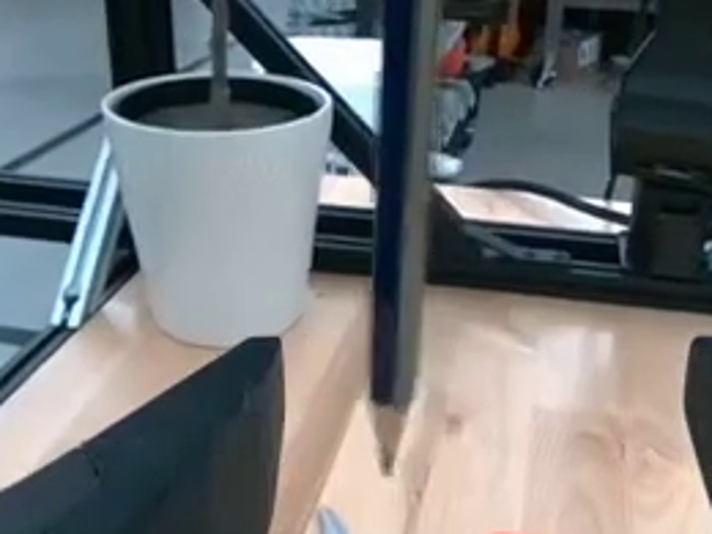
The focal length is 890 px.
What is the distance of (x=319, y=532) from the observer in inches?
15.59

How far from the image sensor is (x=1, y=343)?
2.139m

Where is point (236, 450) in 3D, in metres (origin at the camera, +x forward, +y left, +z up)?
(0.086, 0.011, -0.017)

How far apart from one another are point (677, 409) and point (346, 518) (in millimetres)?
196

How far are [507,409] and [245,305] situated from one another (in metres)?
0.162

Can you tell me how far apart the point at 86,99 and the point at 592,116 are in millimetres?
2126

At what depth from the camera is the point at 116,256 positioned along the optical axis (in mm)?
605

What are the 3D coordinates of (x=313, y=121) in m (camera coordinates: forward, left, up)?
(0.487, 0.023, 0.080)

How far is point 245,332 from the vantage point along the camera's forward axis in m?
0.531

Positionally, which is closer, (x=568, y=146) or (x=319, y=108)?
(x=319, y=108)

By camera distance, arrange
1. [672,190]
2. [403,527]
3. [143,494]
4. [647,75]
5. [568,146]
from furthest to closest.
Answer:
[568,146]
[672,190]
[647,75]
[403,527]
[143,494]

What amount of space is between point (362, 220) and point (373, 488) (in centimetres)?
26.5

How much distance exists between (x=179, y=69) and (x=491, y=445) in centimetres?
32.0

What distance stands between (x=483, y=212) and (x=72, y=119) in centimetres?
300.4

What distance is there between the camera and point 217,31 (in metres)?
0.516

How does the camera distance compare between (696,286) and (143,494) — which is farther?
(696,286)

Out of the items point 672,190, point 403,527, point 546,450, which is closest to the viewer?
point 403,527

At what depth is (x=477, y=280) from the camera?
596 millimetres

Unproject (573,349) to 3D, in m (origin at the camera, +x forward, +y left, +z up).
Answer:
(0.530, -0.131, -0.049)

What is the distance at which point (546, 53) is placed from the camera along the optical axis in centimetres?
425.2

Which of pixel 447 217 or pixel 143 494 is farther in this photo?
pixel 447 217

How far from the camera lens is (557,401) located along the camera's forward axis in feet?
1.587

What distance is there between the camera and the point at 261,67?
1.907 feet
